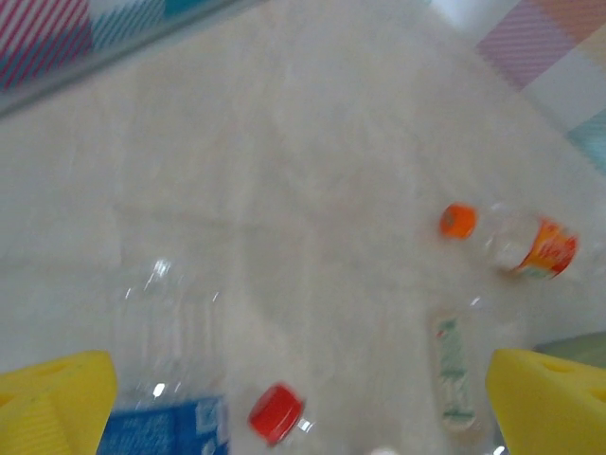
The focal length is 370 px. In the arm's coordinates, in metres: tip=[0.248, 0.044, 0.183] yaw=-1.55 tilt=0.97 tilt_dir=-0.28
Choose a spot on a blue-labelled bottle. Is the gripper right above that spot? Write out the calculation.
Blue-labelled bottle: pixel (162, 421)
Going straight down, the gripper lands at: (196, 393)
Gap right in the image: about -0.019 m
Gap up in the image: about -0.016 m
Image right, in the arm's axes = (cos(yaw), sin(yaw)) = (cos(-1.55), sin(-1.55)) = (0.021, -1.000)
Image up, in the arm's axes = (-sin(yaw), cos(yaw)) = (1.000, 0.021)
Move = gap right * image right + gap up * image up = -0.019 * (0.021, -1.000) + (-0.016) * (1.000, 0.021) = (-0.016, 0.019) m
Goal = tip + move = (0.248, 0.044) + (-0.016, 0.019) = (0.232, 0.063) m
Distance to move = sqrt((-0.016)^2 + 0.019^2) = 0.025 m
Lined up (within 0.02 m)? 0.025 >= 0.02, so no
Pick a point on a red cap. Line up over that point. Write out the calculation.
Red cap: pixel (276, 413)
Going straight down, the gripper lands at: (196, 393)
Gap right in the image: about 0.038 m
Gap up in the image: about -0.012 m
Image right, in the arm's axes = (cos(yaw), sin(yaw)) = (cos(-1.55), sin(-1.55)) = (0.021, -1.000)
Image up, in the arm's axes = (-sin(yaw), cos(yaw)) = (1.000, 0.021)
Move = gap right * image right + gap up * image up = 0.038 * (0.021, -1.000) + (-0.012) * (1.000, 0.021) = (-0.011, -0.038) m
Goal = tip + move = (0.248, 0.044) + (-0.011, -0.038) = (0.237, 0.006) m
Distance to move = sqrt((-0.011)^2 + (-0.038)^2) = 0.040 m
Lined up before moving (within 0.02 m)? 0.040 >= 0.02, so no
